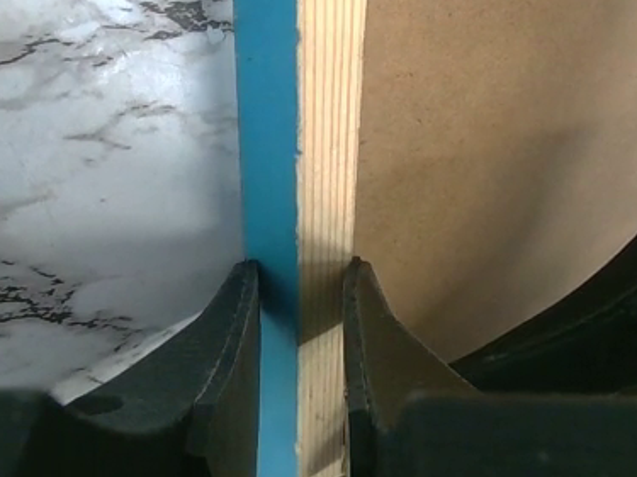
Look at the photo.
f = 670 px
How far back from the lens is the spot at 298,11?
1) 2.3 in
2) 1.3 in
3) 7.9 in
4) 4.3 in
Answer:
4
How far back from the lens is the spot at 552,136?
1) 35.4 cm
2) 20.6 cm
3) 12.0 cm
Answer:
2
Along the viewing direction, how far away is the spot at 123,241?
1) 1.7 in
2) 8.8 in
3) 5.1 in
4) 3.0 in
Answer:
3
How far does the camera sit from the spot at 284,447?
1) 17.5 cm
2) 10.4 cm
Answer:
1
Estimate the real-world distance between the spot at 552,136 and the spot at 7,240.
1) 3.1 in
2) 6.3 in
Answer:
2
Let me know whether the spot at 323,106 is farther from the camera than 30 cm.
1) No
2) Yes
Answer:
1
